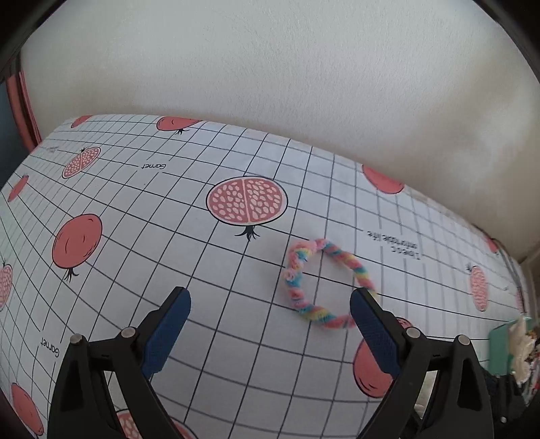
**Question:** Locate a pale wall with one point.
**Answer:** (270, 68)

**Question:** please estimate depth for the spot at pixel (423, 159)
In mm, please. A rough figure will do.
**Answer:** 243

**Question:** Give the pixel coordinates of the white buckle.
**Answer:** No white buckle in view

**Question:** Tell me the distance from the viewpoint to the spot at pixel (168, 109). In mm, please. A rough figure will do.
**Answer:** 296

